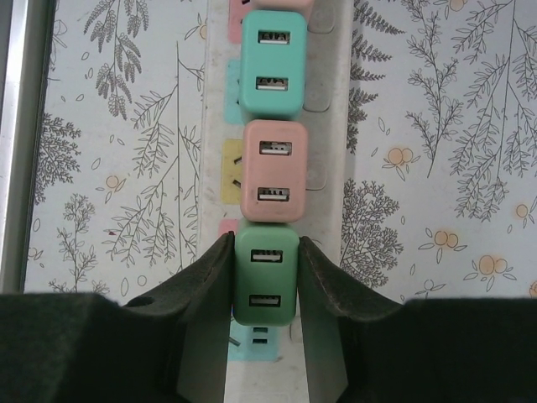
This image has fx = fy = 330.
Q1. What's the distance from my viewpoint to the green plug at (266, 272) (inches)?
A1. About 5.0 in from the camera.

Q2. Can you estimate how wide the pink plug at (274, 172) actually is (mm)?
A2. roughly 25 mm

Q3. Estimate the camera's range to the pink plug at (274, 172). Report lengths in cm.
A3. Estimated at 12.8 cm.

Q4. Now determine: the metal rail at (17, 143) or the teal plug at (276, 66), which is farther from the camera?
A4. The metal rail, by depth.

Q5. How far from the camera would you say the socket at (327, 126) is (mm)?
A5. The depth is 175 mm.

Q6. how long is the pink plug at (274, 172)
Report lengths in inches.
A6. 1.5 in, roughly.

